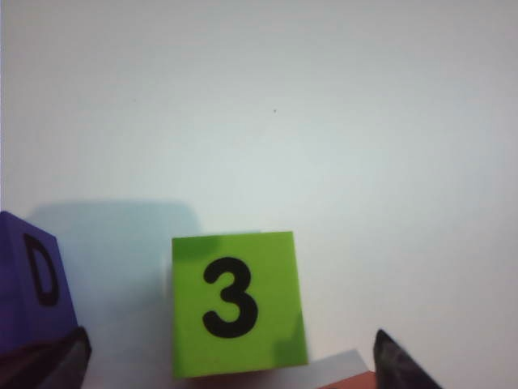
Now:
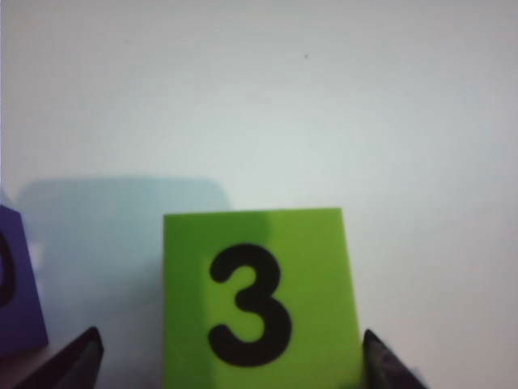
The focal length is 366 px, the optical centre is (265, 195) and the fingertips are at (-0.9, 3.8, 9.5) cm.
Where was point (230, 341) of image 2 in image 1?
[217, 322]
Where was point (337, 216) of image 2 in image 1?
[290, 238]
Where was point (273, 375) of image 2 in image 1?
[246, 344]
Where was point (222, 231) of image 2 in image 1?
[212, 249]
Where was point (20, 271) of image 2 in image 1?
[59, 282]
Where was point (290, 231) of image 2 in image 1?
[258, 248]
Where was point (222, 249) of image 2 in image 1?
[212, 261]
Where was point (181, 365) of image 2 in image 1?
[185, 337]
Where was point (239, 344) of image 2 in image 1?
[223, 323]
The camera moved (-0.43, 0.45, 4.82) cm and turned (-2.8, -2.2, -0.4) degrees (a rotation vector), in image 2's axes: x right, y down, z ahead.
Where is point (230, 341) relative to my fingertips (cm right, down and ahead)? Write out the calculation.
Same point in image 1: (217, 322)
Lens distortion: small
With the camera's turn undone = (217, 322) rotated by (2.8, 2.2, 0.4) degrees = (231, 302)
Shift in y = 302 - 341 = -39 px
Pixels from centre = 302 - 195 = 107 px
Depth = (focal length * move down - pixels from centre * move ahead) / shift = (366 * 0.45 - 107 * 4.82) / (-39) = (164.7 - 515.74) / (-39) = -351.04 / (-39) = 9.0 cm
Right of the camera = (x - centre x) * depth / focal length = (230 - 265) * 9.0 / 366 = -0.9 cm
Down from the camera = (y - centre y) * depth / focal length = (341 - 195) * 9.0 / 366 = 3.6 cm
From the fingertips = (right, down, depth) - fingertips = (-0.9, 3.6, 9.0) - (-0.9, 3.8, 9.5) = (0.0, -0.2, -0.5) cm
Would closing now pinch that exact spot? yes
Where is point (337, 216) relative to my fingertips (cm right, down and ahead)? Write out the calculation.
Same point in image 1: (290, 238)
Lens distortion: small
With the camera's turn undone = (290, 238) rotated by (2.8, 2.2, 0.4) degrees = (304, 220)
Shift in x = 304 - 337 = -33 px
Pixels from centre = 304 - 265 = 39 px
Depth = (focal length * move right - pixels from centre * move ahead) / shift = (366 * (-0.43) - 39 * 4.82) / (-33) = (-157.38 - 187.98) / (-33) = -345.36 / (-33) = 10.5 cm
Right of the camera = (x - centre x) * depth / focal length = (337 - 265) * 10.5 / 366 = 2.1 cm
Down from the camera = (y - centre y) * depth / focal length = (216 - 195) * 10.5 / 366 = 0.6 cm
From the fingertips = (right, down, depth) - fingertips = (2.1, 0.6, 10.5) - (-0.9, 3.8, 9.5) = (3.0, -3.2, 1.0) cm
Would closing now pinch that exact spot? no
